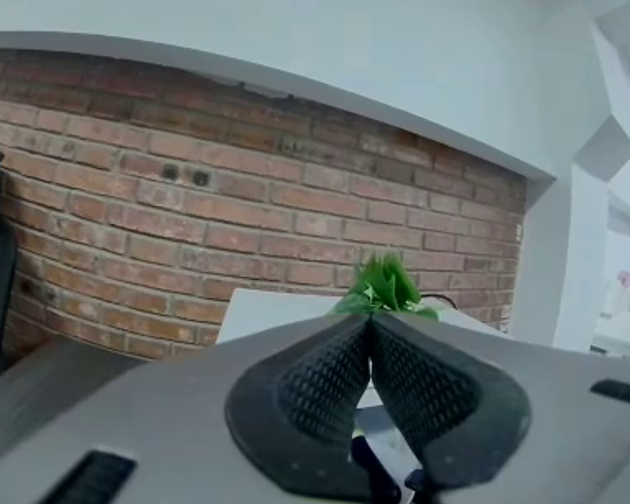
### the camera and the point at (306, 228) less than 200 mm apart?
no

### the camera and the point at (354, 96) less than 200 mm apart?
no

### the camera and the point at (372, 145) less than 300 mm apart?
no

